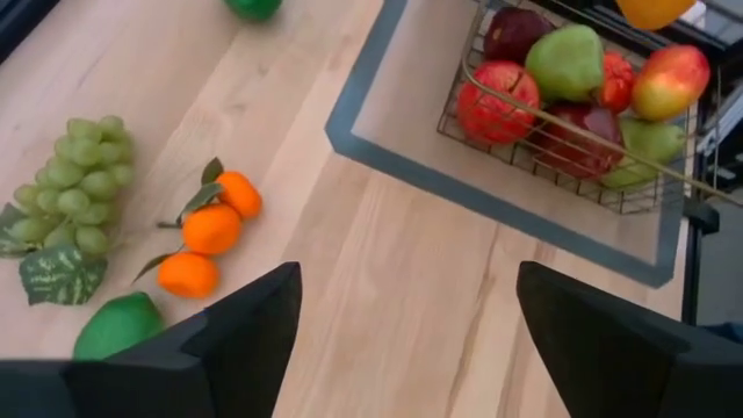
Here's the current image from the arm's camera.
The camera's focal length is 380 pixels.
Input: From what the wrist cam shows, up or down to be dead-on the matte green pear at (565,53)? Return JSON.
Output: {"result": "up"}
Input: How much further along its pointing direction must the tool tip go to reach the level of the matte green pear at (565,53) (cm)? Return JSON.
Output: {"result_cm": 28.6}
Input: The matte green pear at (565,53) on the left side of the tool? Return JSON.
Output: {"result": false}
